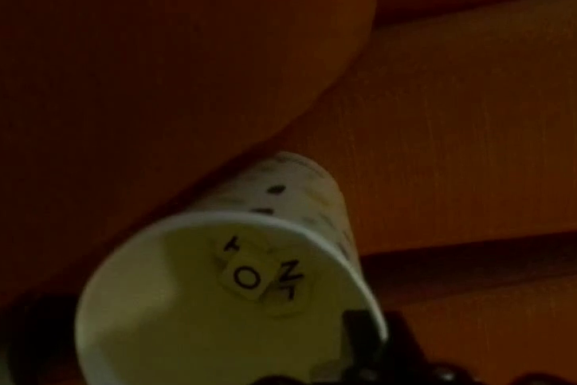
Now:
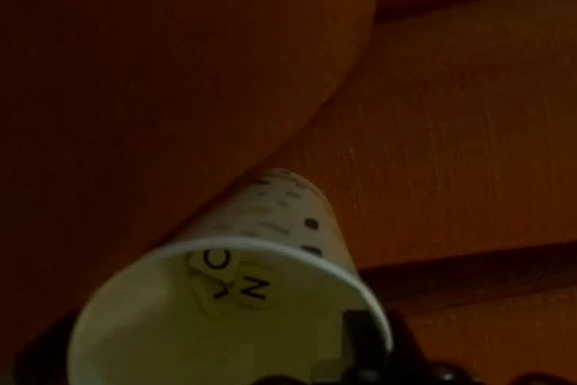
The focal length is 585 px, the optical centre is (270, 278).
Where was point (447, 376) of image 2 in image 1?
on the gripper
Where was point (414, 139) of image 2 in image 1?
[413, 127]
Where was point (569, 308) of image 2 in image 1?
[559, 298]
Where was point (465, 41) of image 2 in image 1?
[463, 37]
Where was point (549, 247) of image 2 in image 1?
[541, 240]
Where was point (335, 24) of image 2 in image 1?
[340, 12]
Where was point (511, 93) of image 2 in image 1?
[507, 85]
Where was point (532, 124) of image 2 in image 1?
[527, 115]
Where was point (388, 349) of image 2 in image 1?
on the gripper
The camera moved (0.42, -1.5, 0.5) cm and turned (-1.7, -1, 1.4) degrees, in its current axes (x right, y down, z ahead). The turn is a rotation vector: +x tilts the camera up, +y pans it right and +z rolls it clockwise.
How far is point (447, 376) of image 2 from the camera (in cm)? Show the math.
Same point in image 1: it moves with the camera, so can't triangulate
Depth by eye ≈ 12.6 cm
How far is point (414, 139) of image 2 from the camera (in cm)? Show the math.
Same point in image 1: (413, 127)
Lens distortion: small
Without the rotation = (413, 127) rotated by (1.7, 1, -1.4) degrees = (421, 104)
Disparity in y = 104 - 139 = -35 px
Pixels from centre = 104 - 278 = -174 px
Depth = (focal length × move down - pixels from centre × move ahead) / disparity = (585 × (-1.5) - (-174) × 0.5) / (-35) = (-877.5 - (-87)) / (-35) = -790.5 / (-35) = 22.6 cm
